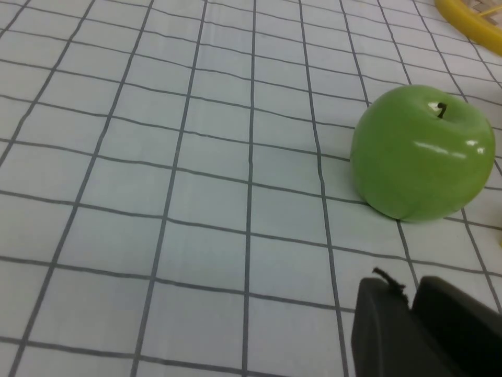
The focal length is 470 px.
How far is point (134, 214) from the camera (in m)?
0.263
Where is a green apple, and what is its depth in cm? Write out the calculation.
Pixel: (422, 153)
Opposite edges: (358, 124), (482, 187)
Size in the image = √((482 - 358)² + (187 - 124)²) = 139 px
Actual size ≈ 7.8 cm
Depth = focal length × actual size / size in the image = 470 × 7.8 / 139 = 26.4 cm
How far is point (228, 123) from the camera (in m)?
0.336
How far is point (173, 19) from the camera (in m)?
0.423
